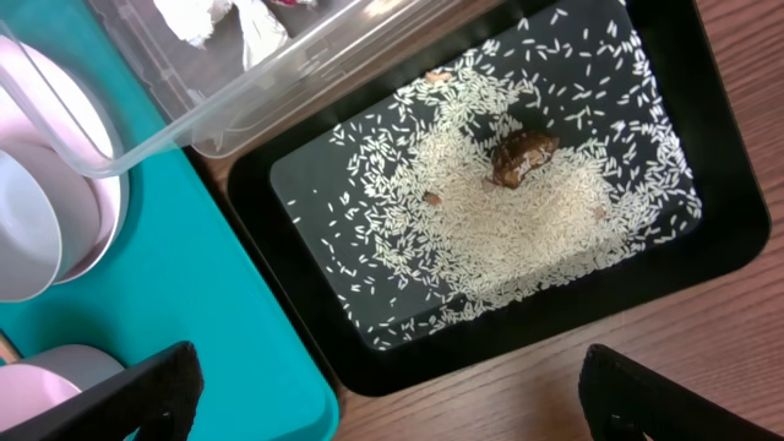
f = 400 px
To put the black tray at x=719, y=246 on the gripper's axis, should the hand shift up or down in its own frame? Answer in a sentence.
In gripper coordinates, the vertical direction toward the black tray at x=719, y=246 is down.
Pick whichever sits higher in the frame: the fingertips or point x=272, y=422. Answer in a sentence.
The fingertips are higher in the frame.
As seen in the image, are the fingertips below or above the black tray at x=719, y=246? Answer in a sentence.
The fingertips appear below the black tray at x=719, y=246 in the image.
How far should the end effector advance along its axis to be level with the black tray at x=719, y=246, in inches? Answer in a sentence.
The fingertips would draw level with the black tray at x=719, y=246 after a forward move of 5.4 inches.
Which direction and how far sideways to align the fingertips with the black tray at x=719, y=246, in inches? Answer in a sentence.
The lateral offset of the black tray at x=719, y=246 from the gripper fingertips is 7.8 inches right.
